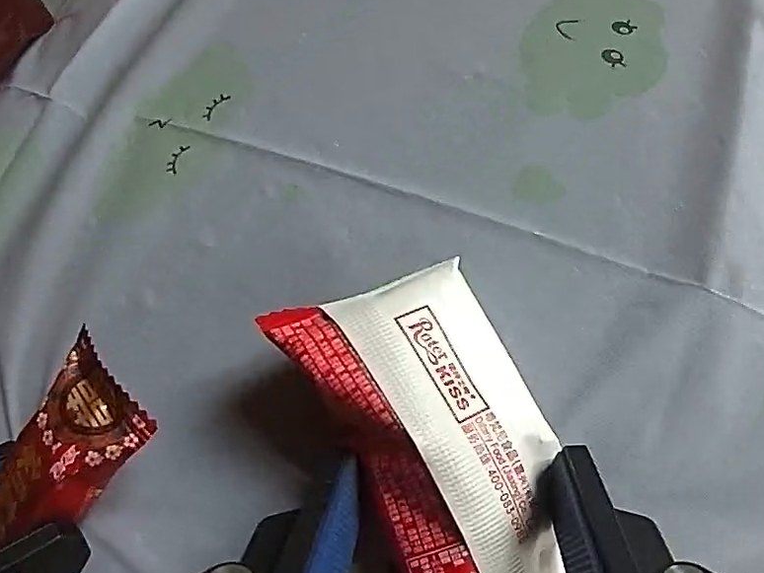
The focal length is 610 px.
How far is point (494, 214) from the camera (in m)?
0.149
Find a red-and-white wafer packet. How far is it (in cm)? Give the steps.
Location: (448, 433)
Edge pixels: (376, 504), (542, 416)
Size in the image = √((542 − 376)² + (504 − 416)²) = 188 px
Physical size ≈ 3.7 cm
Depth = focal length × physical size ÷ size in the image = 610 × 3.7 ÷ 188 = 12.0 cm
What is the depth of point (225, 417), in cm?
13.4
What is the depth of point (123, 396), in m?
0.121
